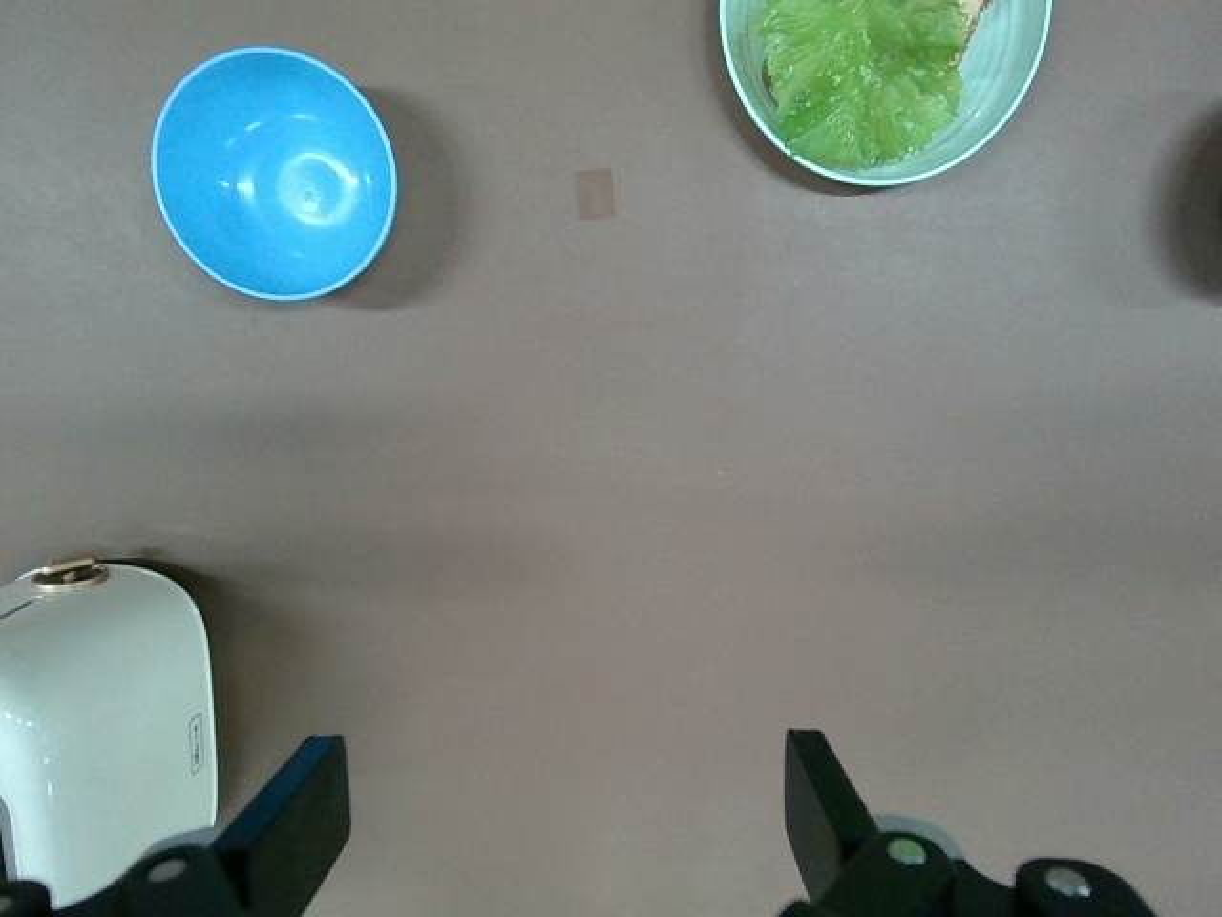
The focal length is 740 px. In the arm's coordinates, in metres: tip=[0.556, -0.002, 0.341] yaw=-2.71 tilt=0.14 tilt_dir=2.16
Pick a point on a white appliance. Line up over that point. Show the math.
White appliance: pixel (105, 726)
Going straight down, the gripper lands at: (590, 443)
Gap right in the picture ≈ -0.269 m
Gap up in the picture ≈ -0.127 m
Picture right, in the arm's axes = (cos(yaw), sin(yaw)) = (cos(-2.71), sin(-2.71)) = (-0.908, -0.418)
Picture up, in the arm's axes = (-sin(yaw), cos(yaw)) = (0.418, -0.908)
Move = gap right · picture right + gap up · picture up = -0.269 · (-0.908, -0.418) + (-0.127) · (0.418, -0.908) = (0.191, 0.228) m
Target = tip + move = (0.556, -0.002) + (0.191, 0.228) = (0.747, 0.226) m
Distance to move = √(0.191² + 0.228²) = 0.297 m
Lined up already (within 0.02 m)? 0.297 ≥ 0.02, so no
